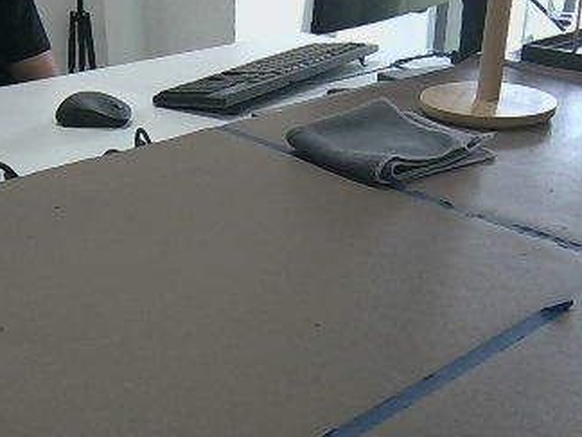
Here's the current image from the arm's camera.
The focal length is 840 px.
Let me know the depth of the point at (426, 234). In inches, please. 22
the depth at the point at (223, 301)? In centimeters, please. 47
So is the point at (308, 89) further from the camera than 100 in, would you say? no
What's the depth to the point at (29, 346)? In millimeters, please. 421
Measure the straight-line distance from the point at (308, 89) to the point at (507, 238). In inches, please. 32
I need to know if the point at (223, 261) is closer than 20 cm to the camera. no
